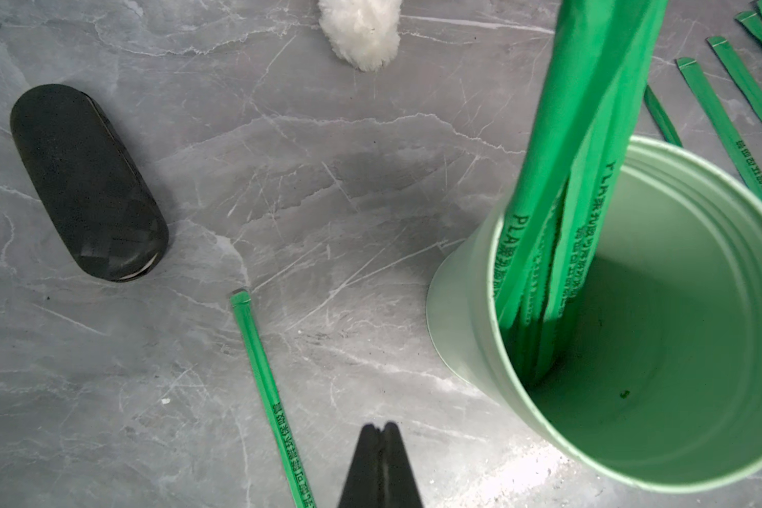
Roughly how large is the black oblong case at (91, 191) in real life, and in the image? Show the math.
Real size ≈ 16.7 cm
Edges: (34, 87), (139, 276)
Size in the image = √((139 - 34)² + (276 - 87)²) = 216 px
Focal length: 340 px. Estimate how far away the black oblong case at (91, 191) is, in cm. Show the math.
Distance = focal length · real size / size in the image = 340 · 16.7 / 216 = 26.3 cm
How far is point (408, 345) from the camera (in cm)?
25.3
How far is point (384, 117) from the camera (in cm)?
28.9
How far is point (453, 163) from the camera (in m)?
0.280
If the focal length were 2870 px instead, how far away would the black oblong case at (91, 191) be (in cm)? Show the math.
Distance = focal length · real size / size in the image = 2870 · 16.7 / 216 = 221.9 cm
